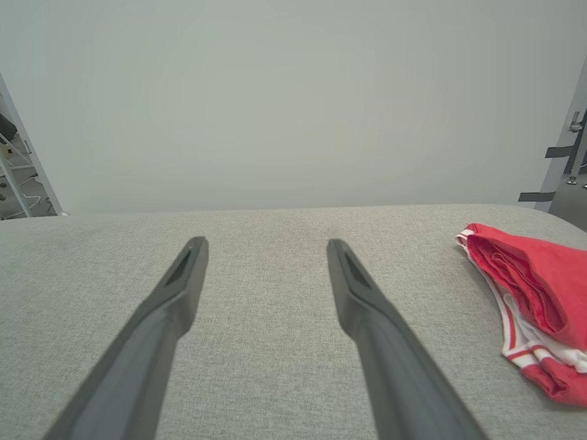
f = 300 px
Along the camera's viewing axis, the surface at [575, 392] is 196 mm out.
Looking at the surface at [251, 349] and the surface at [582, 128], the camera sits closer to the surface at [251, 349].
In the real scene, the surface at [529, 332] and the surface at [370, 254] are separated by 151 mm, point to point.
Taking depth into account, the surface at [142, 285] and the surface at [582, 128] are 784 mm apart.
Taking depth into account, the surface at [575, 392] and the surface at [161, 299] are 255 mm apart.
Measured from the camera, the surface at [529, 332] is 244 mm away.
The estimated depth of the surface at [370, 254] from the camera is 354 mm.
